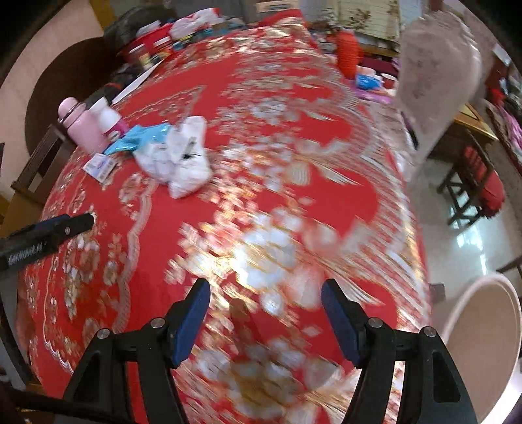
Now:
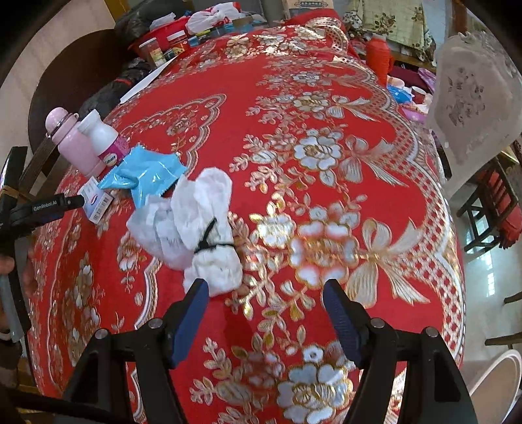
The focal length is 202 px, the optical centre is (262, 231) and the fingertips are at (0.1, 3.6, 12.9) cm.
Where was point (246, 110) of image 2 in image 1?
[220, 96]
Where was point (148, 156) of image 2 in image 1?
[147, 127]
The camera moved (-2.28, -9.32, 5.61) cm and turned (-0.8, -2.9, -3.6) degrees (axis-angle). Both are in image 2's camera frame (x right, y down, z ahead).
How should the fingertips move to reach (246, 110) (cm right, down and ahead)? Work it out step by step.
Match in image 1: (220, 96)
Lens distortion: too large to triangulate
Depth ~ 24.6 cm
Right of the camera ~ -2.2 cm
Down from the camera ~ -16.9 cm
From the fingertips = (right, down, depth) - fingertips = (-2.2, -16.9, 24.6) - (0.1, 3.6, 12.9) = (-2.3, -20.5, 11.7) cm
If I closed now, would that point be between the fingertips? no
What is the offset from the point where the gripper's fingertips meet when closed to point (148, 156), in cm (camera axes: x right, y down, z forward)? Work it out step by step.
Match in image 1: (147, 127)
Lens distortion: too large to triangulate
Depth ~ 21.7 cm
Right of the camera ~ -14.6 cm
Down from the camera ~ -9.6 cm
From the fingertips = (right, down, depth) - fingertips = (-14.6, -9.6, 21.7) - (0.1, 3.6, 12.9) = (-14.7, -13.2, 8.8) cm
If I closed now, would that point be between the fingertips? no
